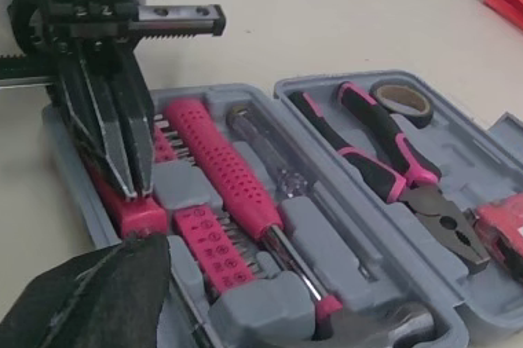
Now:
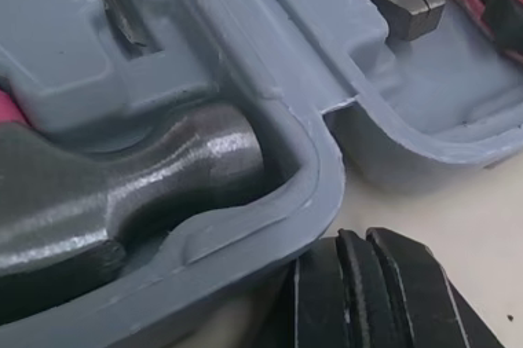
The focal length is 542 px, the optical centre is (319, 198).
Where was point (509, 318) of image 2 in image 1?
out of view
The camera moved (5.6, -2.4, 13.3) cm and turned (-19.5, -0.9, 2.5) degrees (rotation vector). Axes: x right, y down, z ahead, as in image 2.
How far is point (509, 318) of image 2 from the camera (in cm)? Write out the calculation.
Match in image 1: out of view, so can't triangulate
Estimated depth: about 10.1 cm
